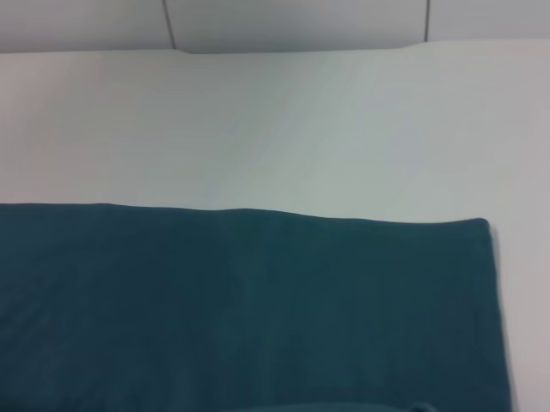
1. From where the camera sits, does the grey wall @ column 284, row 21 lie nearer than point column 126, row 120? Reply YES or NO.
NO
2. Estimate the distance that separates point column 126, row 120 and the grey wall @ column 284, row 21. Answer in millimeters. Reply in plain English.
Going straight from point column 126, row 120 to the grey wall @ column 284, row 21 covers 295 millimeters.
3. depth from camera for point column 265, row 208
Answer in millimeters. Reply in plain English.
Point column 265, row 208 has a depth from the camera of 491 millimeters.
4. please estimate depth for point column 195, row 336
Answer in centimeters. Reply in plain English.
From the lens, point column 195, row 336 is about 37.4 centimeters away.
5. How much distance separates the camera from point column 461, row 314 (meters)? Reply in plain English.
Relative to the camera, point column 461, row 314 sits at a depth of 0.365 meters.
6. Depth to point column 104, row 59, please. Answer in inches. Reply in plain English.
The distance between the lens and point column 104, row 59 is 34.6 inches.
